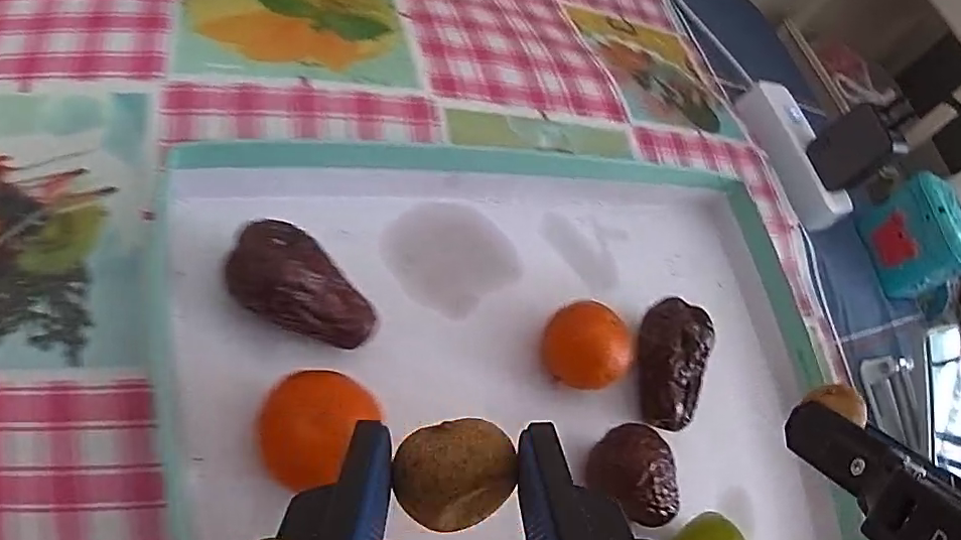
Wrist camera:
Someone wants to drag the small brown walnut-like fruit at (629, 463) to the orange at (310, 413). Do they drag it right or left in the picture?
left
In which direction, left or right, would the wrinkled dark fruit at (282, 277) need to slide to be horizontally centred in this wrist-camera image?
right
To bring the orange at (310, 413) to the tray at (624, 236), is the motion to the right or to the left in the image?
right
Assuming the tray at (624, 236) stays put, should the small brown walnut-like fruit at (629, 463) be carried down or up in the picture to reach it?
up
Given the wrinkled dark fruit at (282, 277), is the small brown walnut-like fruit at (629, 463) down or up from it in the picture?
down
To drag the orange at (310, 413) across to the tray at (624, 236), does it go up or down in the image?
up
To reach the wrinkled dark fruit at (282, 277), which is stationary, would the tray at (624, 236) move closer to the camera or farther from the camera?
closer
